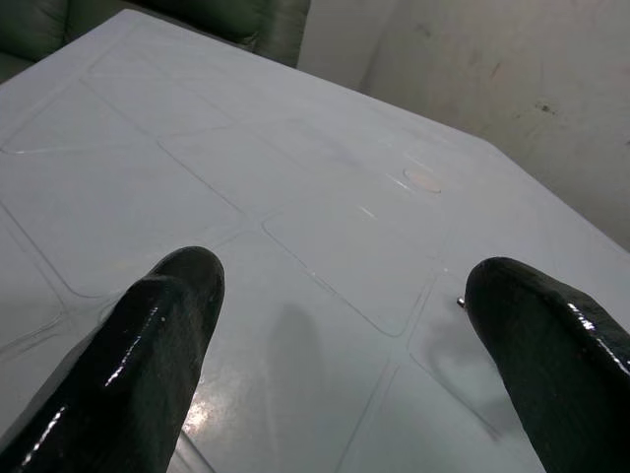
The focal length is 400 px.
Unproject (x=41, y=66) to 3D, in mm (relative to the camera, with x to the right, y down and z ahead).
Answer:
(-229, -138, 323)

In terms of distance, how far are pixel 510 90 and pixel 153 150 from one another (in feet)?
3.17

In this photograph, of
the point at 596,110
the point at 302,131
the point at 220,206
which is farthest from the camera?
the point at 596,110

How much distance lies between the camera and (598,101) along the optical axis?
838mm

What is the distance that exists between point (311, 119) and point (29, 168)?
0.34 metres

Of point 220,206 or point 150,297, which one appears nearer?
point 150,297

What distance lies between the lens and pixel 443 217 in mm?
386

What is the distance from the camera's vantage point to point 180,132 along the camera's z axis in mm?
318

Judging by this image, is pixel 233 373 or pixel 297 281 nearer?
pixel 233 373

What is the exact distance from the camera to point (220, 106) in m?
0.41

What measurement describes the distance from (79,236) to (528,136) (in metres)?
0.99

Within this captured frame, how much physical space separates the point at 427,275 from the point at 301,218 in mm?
96

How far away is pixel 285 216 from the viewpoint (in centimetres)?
26.9

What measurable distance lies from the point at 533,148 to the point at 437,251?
75.3 cm

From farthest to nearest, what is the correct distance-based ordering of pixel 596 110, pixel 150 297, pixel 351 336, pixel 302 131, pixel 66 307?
pixel 596 110 → pixel 302 131 → pixel 351 336 → pixel 66 307 → pixel 150 297

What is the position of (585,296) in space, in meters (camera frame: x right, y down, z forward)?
(0.050, 0.012, 0.074)

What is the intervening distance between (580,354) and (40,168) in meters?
0.25

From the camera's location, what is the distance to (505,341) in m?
0.09

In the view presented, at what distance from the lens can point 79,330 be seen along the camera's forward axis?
0.460 feet

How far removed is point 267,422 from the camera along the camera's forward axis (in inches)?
5.53

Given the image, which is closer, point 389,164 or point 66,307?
point 66,307

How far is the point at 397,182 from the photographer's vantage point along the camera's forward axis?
0.42 metres

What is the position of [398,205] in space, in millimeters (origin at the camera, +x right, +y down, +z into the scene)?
(72, -27, 367)
